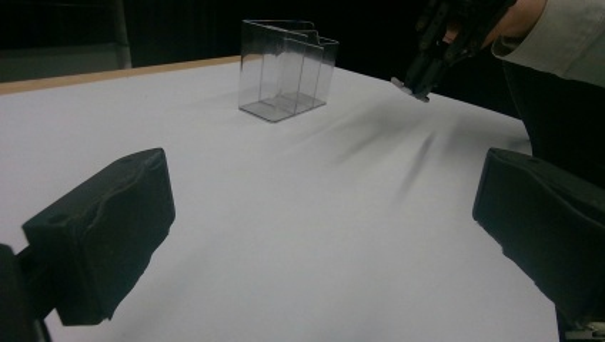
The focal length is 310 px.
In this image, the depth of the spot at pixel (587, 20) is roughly 33 centimetres.
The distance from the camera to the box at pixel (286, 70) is 34 centimetres.
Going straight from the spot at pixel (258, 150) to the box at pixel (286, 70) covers 10 centimetres.
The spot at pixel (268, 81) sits 35 centimetres from the camera.
